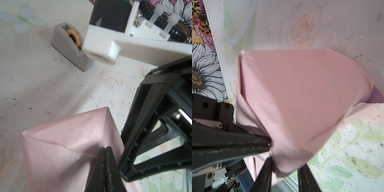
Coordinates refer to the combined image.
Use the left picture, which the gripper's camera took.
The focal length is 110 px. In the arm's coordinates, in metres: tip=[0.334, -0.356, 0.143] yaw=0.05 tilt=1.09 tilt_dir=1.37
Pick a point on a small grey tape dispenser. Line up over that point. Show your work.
Small grey tape dispenser: pixel (69, 46)
Going straight down, the gripper lands at: (72, 161)
Gap right in the picture ≈ -0.052 m
Gap up in the picture ≈ 0.227 m
Picture right, in the arm's axes = (cos(yaw), sin(yaw)) = (cos(0.05), sin(0.05)) = (0.999, 0.050)
Picture up, in the arm's axes = (-sin(yaw), cos(yaw)) = (-0.050, 0.999)
Move = gap right · picture right + gap up · picture up = -0.052 · (0.999, 0.050) + 0.227 · (-0.050, 0.999) = (-0.063, 0.224) m
Goal = tip + move = (0.334, -0.356) + (-0.063, 0.224) = (0.271, -0.132) m
Length of the move = √((-0.063)² + 0.224²) = 0.233 m
Lined up before moving (within 0.02 m)? 0.233 ≥ 0.02, so no
